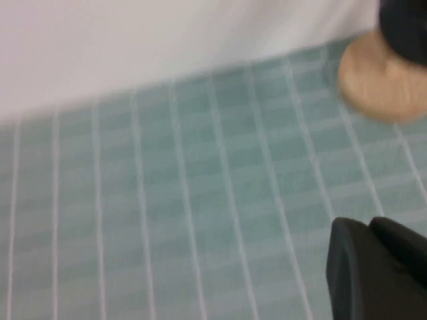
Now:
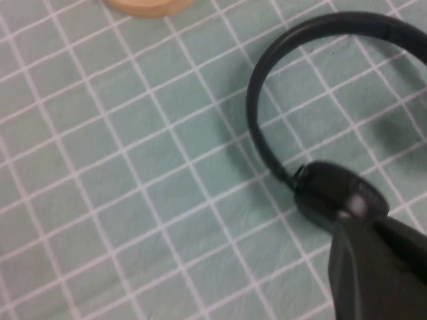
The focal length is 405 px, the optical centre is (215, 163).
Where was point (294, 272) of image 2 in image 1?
out of view
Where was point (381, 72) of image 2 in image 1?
out of view
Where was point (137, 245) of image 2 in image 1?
hidden
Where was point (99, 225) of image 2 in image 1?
hidden
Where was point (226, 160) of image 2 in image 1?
out of view
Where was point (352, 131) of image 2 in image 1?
out of view
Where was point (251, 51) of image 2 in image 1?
out of view
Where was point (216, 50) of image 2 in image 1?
out of view
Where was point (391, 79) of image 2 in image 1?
out of view
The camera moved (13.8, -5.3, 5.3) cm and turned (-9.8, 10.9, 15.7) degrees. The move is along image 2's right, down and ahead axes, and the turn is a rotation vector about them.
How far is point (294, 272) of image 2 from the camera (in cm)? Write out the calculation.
Match in image 1: out of view, so can't triangulate
Depth by eye ~ 28.6 cm
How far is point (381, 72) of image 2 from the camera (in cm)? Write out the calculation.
Match in image 1: out of view, so can't triangulate
Depth by eye ~ 32.0 cm
